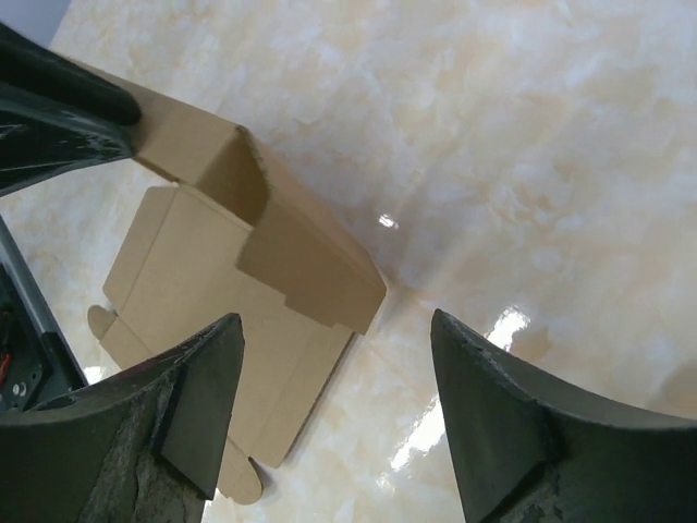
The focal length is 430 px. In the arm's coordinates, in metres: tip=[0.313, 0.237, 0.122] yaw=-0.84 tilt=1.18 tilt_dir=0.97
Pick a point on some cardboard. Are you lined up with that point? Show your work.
Cardboard: pixel (180, 255)
Where the gripper would land, going straight down: (432, 341)
Error right in the image ≈ -0.215 m
Error up in the image ≈ 0.077 m
Image right, in the arm's axes = (cos(yaw), sin(yaw)) = (cos(-0.84), sin(-0.84)) = (0.667, -0.745)
Image up, in the arm's axes = (-sin(yaw), cos(yaw)) = (0.745, 0.667)
Move = error right * image right + error up * image up = -0.215 * (0.667, -0.745) + 0.077 * (0.745, 0.667) = (-0.086, 0.212) m
Target = tip + move = (0.313, 0.237) + (-0.086, 0.212) = (0.227, 0.449) m
Length of the move = sqrt((-0.086)^2 + 0.212^2) = 0.229 m
Lined up (within 0.02 m)? 0.229 >= 0.02, so no
